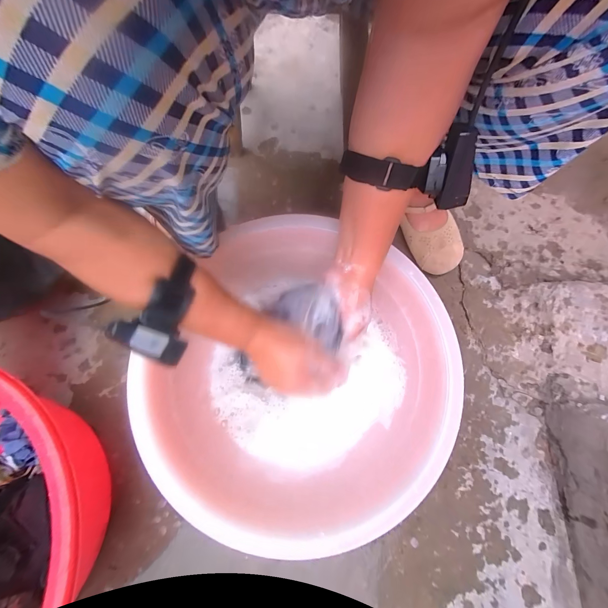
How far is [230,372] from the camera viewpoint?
452 millimetres

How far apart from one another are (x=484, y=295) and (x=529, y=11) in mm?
419

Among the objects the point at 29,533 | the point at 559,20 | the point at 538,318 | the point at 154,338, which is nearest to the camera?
the point at 559,20

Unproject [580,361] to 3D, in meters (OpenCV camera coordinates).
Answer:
(0.452, 0.094, 0.449)

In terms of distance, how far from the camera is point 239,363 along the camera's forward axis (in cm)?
45.4

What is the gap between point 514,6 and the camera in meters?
0.181

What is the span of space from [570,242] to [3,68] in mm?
737

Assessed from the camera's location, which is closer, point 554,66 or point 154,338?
point 554,66

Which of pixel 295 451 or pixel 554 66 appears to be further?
pixel 295 451

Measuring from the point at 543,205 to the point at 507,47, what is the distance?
0.467m

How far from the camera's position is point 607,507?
0.369m

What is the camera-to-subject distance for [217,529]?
0.958 ft

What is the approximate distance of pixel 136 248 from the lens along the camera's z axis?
0.244 m

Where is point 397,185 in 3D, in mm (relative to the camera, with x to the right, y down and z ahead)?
(88, -111, 257)

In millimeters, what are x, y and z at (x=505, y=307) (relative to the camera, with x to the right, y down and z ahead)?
(369, 6, 502)

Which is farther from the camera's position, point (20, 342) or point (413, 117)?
point (20, 342)

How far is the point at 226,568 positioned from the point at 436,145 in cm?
61.9

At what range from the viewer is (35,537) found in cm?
38.6

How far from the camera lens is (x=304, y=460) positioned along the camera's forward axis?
15.93 inches

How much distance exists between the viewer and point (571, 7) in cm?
16.5

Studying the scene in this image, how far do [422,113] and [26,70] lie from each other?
244 millimetres

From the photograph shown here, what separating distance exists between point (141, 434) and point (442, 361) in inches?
14.50

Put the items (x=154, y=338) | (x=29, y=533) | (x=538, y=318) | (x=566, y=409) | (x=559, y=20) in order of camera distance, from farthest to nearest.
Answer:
(x=538, y=318) > (x=566, y=409) > (x=29, y=533) > (x=154, y=338) > (x=559, y=20)
